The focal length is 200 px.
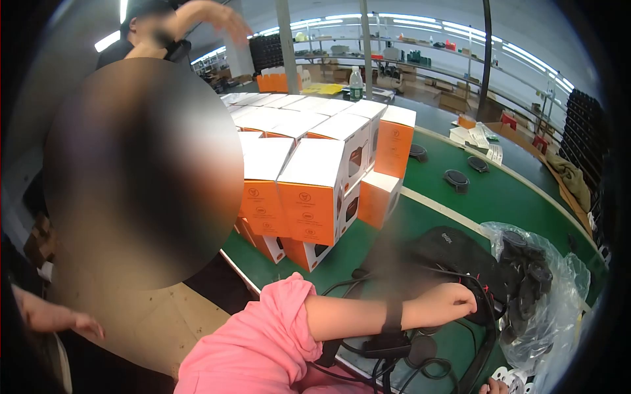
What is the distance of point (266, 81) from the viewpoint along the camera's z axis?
1.336m

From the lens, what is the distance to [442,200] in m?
0.459

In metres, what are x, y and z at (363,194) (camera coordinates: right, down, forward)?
(0.111, -0.013, 0.396)

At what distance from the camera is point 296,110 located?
1.228ft

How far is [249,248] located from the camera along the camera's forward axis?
1.419ft

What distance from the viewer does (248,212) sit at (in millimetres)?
264

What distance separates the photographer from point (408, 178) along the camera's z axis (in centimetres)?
54.1

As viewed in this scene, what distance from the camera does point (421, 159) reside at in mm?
597

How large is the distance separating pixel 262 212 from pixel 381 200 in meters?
0.231

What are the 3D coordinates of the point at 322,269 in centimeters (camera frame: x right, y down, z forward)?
(2.9, 14.0, 39.3)

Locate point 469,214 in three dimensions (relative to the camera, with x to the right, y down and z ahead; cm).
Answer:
(42.6, 3.5, 40.8)

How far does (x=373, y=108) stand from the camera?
0.357m

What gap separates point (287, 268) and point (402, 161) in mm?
305

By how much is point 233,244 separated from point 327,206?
0.312 metres

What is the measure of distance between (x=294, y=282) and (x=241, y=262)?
18.7cm

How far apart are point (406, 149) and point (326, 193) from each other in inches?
8.29

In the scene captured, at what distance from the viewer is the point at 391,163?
34.6 cm

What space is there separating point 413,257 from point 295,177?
0.836ft
